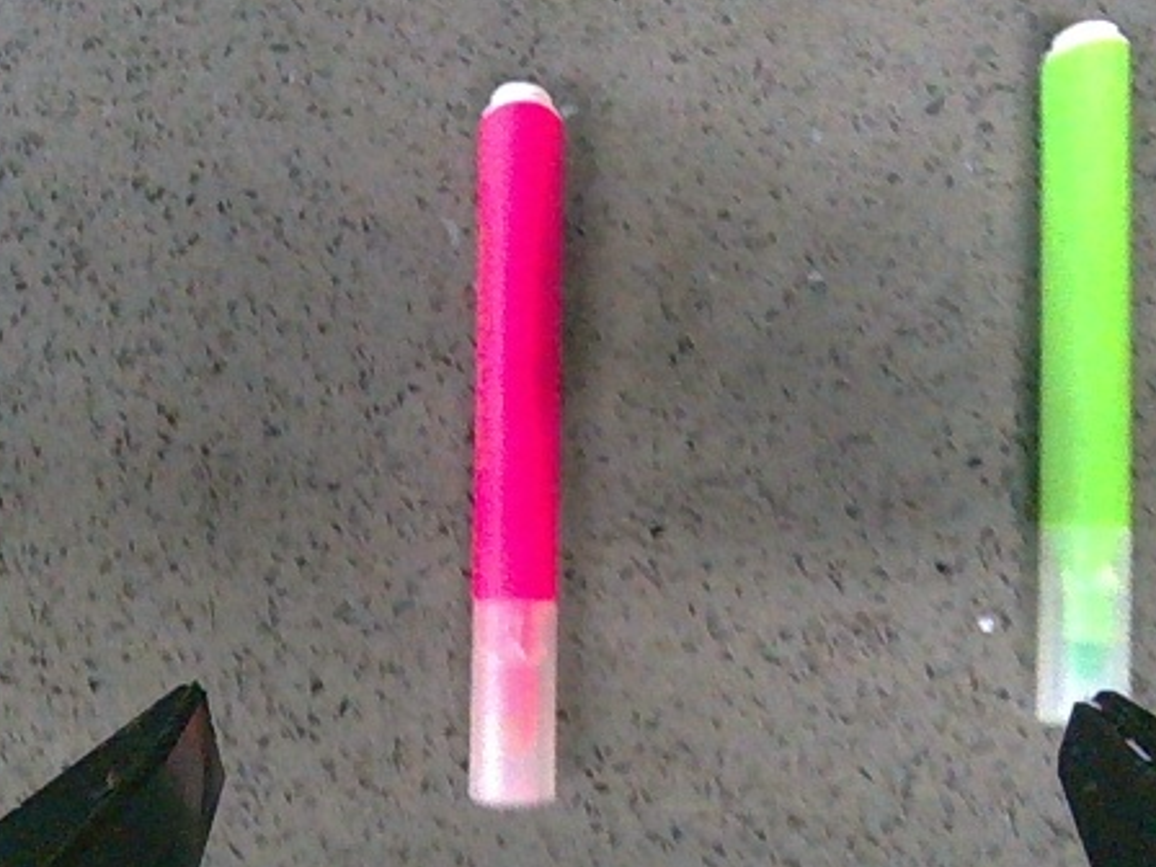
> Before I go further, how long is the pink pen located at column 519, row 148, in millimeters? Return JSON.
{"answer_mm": 127}
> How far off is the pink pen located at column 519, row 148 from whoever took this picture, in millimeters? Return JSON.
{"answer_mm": 184}
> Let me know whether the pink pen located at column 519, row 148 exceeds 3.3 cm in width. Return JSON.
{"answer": false}
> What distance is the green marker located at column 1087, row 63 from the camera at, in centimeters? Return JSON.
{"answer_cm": 18.4}
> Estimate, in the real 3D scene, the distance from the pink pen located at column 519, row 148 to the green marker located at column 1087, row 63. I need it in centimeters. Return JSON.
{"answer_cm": 10.4}
